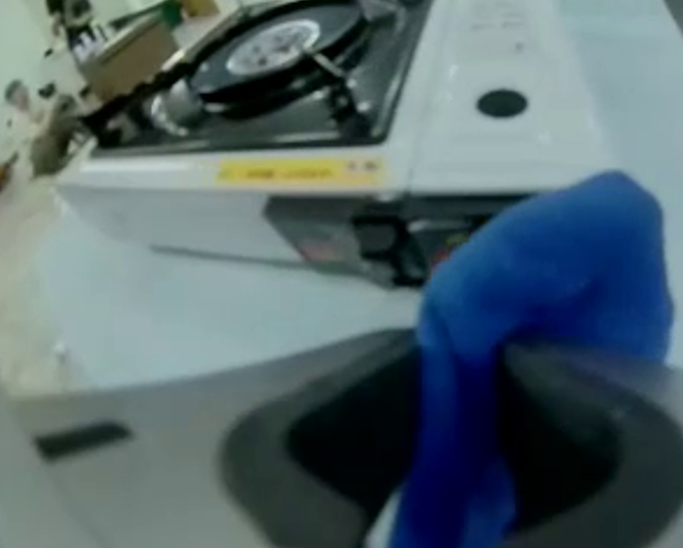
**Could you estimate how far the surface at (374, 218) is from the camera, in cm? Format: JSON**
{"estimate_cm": 12.3}

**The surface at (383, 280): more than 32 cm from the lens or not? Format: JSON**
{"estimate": false}

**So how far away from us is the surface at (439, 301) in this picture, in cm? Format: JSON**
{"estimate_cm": 9.8}

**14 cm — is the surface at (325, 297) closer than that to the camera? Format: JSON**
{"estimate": false}

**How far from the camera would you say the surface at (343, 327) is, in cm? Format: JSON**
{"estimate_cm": 18.9}

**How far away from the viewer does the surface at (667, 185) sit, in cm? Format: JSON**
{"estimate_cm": 14.8}

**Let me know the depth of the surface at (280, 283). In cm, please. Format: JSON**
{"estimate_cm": 21.8}

